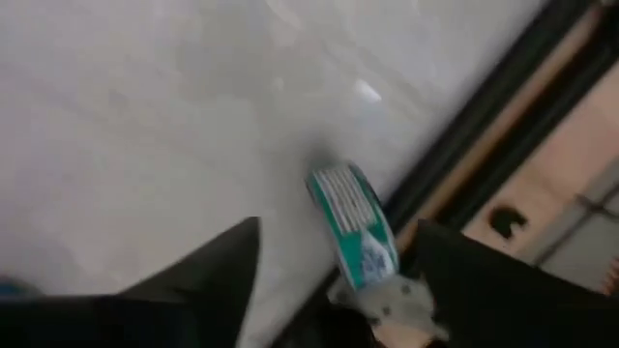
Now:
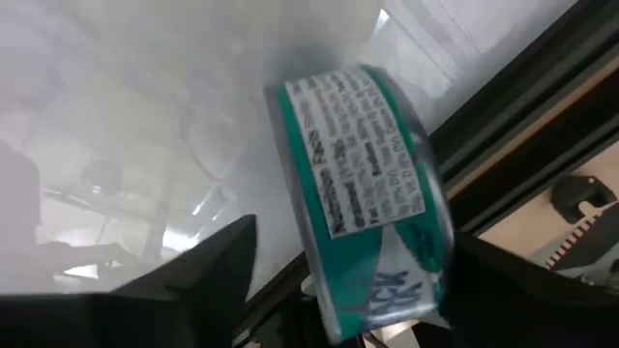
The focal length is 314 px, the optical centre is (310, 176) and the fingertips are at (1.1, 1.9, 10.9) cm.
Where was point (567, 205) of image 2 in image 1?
[501, 226]
